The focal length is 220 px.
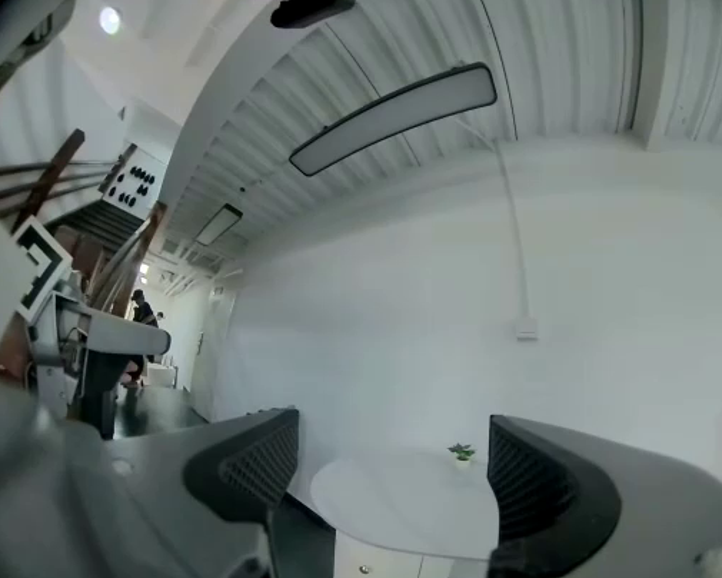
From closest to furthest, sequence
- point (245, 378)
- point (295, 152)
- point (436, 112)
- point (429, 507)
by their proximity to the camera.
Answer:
1. point (429, 507)
2. point (436, 112)
3. point (295, 152)
4. point (245, 378)

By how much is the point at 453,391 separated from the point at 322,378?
0.817 m

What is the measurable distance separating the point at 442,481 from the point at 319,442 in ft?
2.609

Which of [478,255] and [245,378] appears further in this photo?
[245,378]

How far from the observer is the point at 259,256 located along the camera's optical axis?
2.584 metres

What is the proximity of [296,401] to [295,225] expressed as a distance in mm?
1743

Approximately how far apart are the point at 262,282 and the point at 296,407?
4.639ft

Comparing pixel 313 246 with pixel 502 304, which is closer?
pixel 502 304

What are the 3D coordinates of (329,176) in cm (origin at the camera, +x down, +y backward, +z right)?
(-96.8, -177.4, -28.6)

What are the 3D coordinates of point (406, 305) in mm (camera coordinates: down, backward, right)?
(86, -1111, 241)

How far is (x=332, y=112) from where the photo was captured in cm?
121.5

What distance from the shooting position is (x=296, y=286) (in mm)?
1816

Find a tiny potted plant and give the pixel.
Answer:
(459, 449)

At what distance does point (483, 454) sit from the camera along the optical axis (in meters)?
0.623

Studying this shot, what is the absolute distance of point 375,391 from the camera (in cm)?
103.3

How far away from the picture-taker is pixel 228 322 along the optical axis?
2518mm

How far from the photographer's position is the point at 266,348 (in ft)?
5.858

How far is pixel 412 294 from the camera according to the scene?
43.96 inches
